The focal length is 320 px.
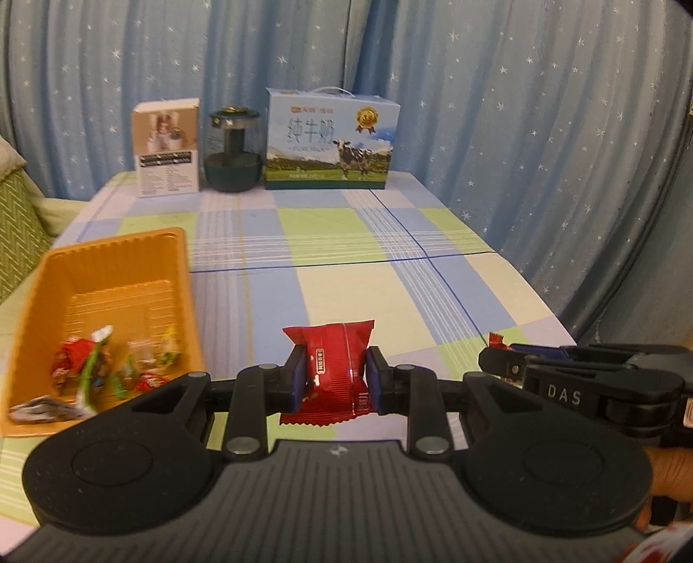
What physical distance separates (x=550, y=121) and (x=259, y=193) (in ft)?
2.986

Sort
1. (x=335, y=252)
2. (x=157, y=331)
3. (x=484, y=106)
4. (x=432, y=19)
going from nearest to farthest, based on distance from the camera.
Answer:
(x=157, y=331) → (x=335, y=252) → (x=432, y=19) → (x=484, y=106)

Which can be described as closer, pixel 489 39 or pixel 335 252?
pixel 335 252

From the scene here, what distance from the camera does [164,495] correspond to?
41mm

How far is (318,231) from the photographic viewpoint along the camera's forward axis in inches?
21.18

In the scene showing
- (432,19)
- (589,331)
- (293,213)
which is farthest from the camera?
(589,331)

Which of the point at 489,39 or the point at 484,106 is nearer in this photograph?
the point at 489,39

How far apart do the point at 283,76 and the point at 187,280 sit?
73.5 cm

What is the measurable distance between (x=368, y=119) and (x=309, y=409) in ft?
2.020

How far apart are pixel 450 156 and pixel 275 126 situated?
21.01 inches

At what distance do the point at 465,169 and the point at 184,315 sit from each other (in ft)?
2.893

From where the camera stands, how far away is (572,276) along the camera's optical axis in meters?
1.003

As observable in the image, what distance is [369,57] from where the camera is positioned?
2.406 ft

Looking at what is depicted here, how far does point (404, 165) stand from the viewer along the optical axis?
895 millimetres

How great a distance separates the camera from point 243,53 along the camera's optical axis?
702mm

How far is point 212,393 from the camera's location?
0.090 m

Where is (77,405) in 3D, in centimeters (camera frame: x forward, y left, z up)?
(19.5, 22.7, -11.4)

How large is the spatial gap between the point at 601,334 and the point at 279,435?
1389mm

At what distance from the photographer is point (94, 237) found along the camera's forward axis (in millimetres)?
435

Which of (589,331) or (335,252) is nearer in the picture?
(335,252)

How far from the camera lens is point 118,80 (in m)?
0.695

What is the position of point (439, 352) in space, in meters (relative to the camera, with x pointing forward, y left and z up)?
(0.365, -0.119, -0.094)

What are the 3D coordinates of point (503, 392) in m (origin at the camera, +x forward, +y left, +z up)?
(0.082, -0.048, -0.035)
